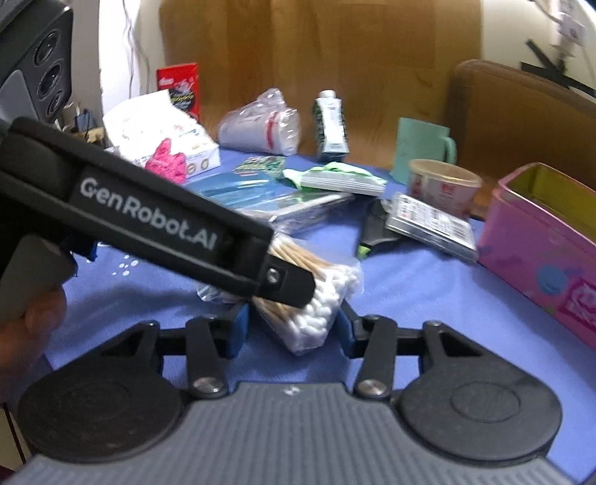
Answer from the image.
The surface at (289, 128) has a depth from the camera of 18 inches.
The surface at (419, 175) has a depth from the camera of 10 inches.
The surface at (450, 219) has a depth from the camera of 9 inches.
The surface at (392, 302) has a depth from the camera of 7 inches.
